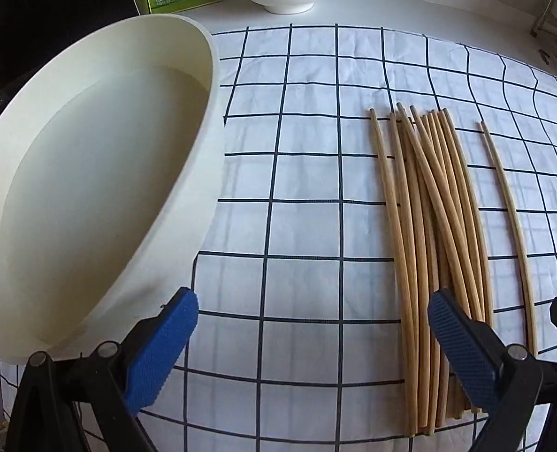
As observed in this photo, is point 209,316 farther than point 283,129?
No

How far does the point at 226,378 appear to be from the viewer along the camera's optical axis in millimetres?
154

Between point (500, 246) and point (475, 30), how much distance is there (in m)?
0.334

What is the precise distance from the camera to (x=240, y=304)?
6.70 inches

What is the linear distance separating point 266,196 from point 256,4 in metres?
0.307

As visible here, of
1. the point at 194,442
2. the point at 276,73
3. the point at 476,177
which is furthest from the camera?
the point at 276,73

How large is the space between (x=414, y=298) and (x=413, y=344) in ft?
0.092

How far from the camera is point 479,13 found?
11.11 inches

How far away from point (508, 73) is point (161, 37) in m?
0.349

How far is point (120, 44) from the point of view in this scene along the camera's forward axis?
208 millimetres

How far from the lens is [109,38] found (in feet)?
0.658

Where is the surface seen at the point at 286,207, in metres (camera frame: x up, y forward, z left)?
(0.012, 0.190, -0.005)

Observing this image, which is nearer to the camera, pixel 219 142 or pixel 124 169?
pixel 219 142

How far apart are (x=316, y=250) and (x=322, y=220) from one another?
20 mm

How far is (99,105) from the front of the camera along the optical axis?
0.729 feet

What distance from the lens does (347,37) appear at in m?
0.234

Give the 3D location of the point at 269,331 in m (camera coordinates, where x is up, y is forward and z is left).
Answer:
(-0.062, 0.162, 0.006)

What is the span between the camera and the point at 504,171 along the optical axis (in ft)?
0.581

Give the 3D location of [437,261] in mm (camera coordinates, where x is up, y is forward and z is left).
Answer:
(-24, 164, -101)

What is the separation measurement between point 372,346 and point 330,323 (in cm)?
2.9

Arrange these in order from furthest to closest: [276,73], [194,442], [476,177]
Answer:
[276,73] → [476,177] → [194,442]

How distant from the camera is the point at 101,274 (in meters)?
0.160

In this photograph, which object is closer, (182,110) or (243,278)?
(243,278)
